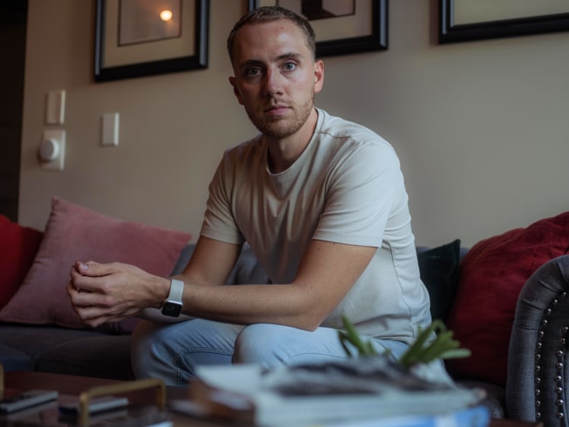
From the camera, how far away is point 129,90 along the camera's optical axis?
289cm

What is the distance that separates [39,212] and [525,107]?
208 centimetres

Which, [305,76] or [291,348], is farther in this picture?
[305,76]

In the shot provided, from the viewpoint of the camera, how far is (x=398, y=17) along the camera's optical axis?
227 centimetres

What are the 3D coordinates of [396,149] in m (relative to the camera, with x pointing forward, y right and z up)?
(2.26, 0.36, 0.21)

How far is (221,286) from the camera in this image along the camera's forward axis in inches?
57.1

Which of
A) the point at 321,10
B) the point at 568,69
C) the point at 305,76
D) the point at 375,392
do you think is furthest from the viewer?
the point at 321,10

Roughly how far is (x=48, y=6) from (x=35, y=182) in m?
0.80

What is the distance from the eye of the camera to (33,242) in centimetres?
267

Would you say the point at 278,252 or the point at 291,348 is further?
the point at 278,252

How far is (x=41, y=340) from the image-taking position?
2131 millimetres

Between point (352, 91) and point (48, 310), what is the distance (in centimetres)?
126

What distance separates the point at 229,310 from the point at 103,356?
25.4 inches

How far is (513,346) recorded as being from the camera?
1.41 metres

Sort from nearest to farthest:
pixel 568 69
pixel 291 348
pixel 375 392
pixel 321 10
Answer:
pixel 375 392
pixel 291 348
pixel 568 69
pixel 321 10

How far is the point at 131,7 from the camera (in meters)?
2.88

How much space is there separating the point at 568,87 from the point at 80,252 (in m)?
1.67

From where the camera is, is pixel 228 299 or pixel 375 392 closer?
pixel 375 392

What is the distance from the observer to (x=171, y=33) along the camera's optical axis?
275cm

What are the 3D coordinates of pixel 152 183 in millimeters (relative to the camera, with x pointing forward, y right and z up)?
(2803, -525, 121)

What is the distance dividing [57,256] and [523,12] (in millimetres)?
1729

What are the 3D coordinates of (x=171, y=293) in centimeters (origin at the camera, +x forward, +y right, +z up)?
(143, -23, -16)

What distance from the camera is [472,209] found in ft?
7.03
